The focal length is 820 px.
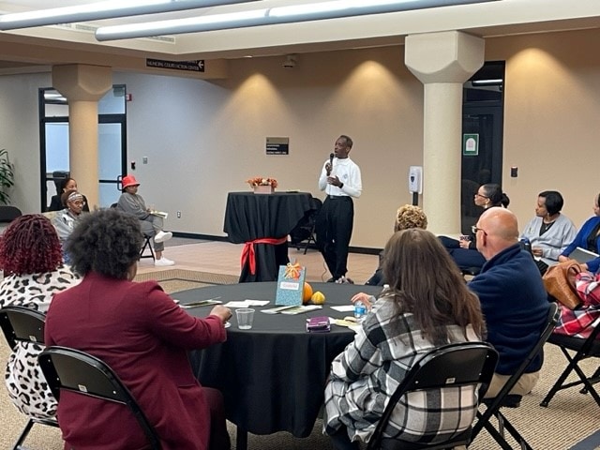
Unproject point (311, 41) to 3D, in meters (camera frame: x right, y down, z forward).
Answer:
(0.14, -2.13, 9.56)

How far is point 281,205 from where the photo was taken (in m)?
8.22

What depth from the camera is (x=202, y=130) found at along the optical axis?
14.1 m

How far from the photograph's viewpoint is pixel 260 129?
43.7 ft

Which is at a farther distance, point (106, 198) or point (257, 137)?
point (106, 198)

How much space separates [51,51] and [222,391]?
30.1 ft

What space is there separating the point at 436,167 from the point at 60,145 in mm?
9670

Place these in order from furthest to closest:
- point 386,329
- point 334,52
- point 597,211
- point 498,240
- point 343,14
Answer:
point 334,52 → point 343,14 → point 597,211 → point 498,240 → point 386,329

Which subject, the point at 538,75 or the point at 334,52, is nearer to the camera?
the point at 538,75

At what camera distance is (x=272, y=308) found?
3.82 m

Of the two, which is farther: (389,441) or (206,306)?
(206,306)

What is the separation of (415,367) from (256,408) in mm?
939

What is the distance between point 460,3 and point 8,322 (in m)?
5.12

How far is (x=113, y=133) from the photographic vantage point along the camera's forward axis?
15438mm

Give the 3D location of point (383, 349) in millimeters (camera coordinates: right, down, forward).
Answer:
(283, 419, 2779)

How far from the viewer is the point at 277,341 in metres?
3.29

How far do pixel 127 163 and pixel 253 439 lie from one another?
11.6m

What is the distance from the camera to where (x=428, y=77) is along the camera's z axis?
9.02 meters

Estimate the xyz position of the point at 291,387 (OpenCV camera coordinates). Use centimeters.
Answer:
(-4, 66, 335)

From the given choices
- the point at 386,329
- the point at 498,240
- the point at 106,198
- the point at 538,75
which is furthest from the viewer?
the point at 106,198

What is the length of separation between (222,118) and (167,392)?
37.1 ft

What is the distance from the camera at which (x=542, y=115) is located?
33.8 ft

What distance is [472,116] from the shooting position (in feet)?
36.2
